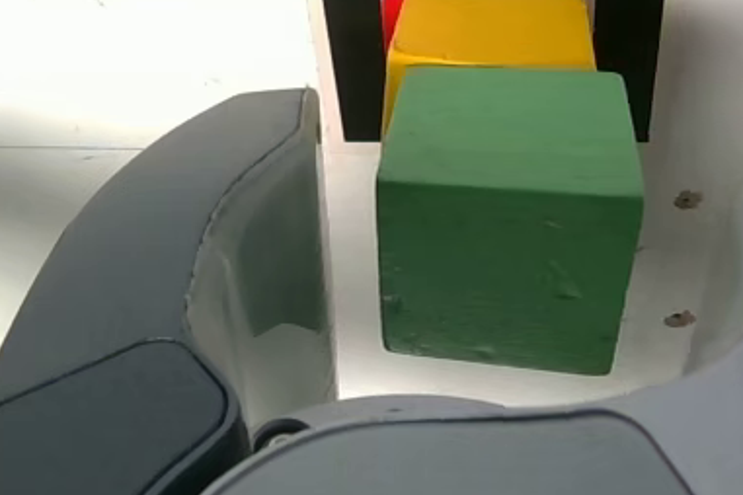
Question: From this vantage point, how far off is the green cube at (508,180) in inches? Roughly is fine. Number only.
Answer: 4

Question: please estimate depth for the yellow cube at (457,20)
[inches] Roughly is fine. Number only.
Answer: 6

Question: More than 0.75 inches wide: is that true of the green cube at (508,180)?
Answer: Yep

